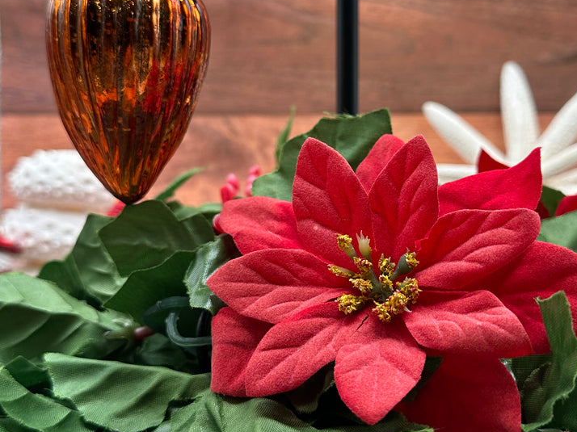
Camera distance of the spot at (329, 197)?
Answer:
The depth is 29.1 centimeters.
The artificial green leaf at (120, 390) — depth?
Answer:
It's roughly 29.5 centimeters from the lens.
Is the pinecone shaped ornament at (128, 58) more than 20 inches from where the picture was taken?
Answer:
no
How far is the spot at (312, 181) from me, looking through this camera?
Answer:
About 29.2 centimeters.
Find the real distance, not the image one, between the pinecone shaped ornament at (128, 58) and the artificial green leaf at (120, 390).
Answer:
About 9.3 centimeters.
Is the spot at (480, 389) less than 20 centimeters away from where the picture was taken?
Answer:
no
